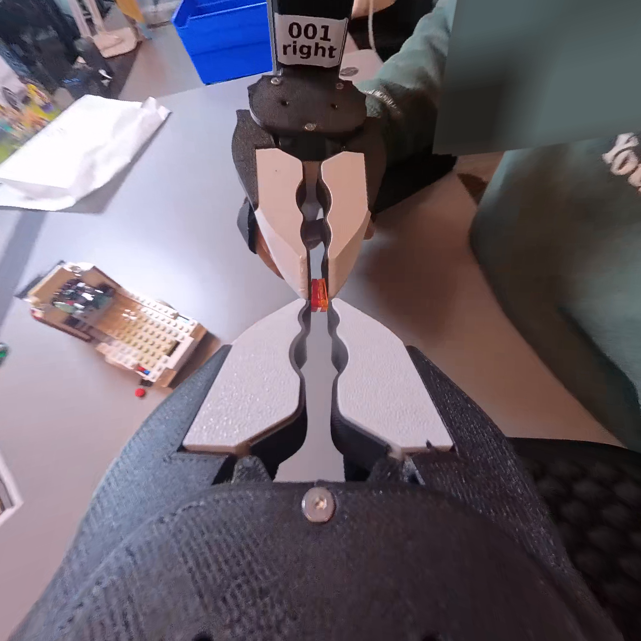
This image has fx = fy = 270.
Guess how far the grey desk @ (x=104, y=242) is from the lens.
=> about 0.352 m
how far is it the grey table @ (x=173, y=242) to the grey desk @ (x=104, y=242)
=> about 0.100 m
How much distance separates the camera from the grey table @ (x=173, y=242)?
=> about 0.338 m
How much distance separates the camera from the half-built white model @ (x=139, y=333)?
=> about 0.260 m
What's the range from the camera to the spot at pixel (x=104, y=444)?
=> about 0.234 m
How far do you reckon the half-built white model @ (x=139, y=333) is from the spot at pixel (x=53, y=377)?
=> about 0.103 m
Estimate depth: the spot at pixel (x=434, y=323).
=> about 0.249 m
